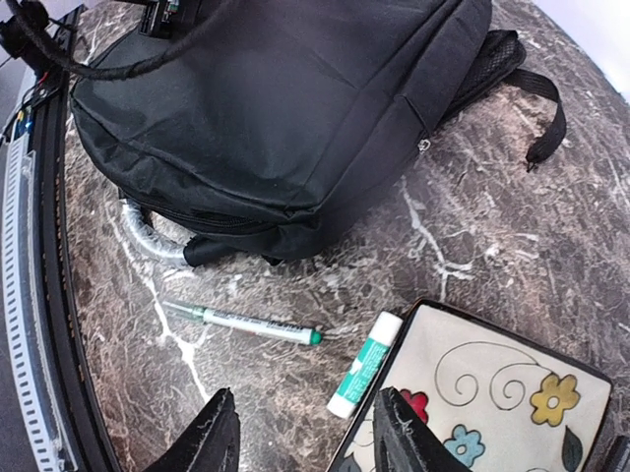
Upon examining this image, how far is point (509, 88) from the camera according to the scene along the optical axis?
0.989 feet

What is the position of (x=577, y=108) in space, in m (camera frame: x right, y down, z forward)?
(0.317, -0.150, 0.286)

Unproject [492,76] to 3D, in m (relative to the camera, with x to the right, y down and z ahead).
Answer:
(0.193, -0.166, 0.284)

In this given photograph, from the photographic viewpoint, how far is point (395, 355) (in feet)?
0.727

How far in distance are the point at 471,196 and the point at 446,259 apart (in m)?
0.063

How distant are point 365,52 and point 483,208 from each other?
0.163 m

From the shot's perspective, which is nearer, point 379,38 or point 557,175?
point 379,38

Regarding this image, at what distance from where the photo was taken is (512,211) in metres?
0.261

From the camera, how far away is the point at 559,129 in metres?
0.270

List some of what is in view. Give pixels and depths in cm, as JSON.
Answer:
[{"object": "pen", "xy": [251, 324], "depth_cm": 24.7}]

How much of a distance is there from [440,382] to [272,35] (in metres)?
0.285

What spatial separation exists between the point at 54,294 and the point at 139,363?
0.135 meters

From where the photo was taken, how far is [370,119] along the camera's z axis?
0.684 feet

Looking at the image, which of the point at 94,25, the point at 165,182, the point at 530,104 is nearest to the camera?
the point at 165,182

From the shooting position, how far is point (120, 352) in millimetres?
261

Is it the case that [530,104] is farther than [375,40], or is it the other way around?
[530,104]

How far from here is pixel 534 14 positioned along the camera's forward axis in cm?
34.1

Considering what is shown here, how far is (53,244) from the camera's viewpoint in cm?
30.7
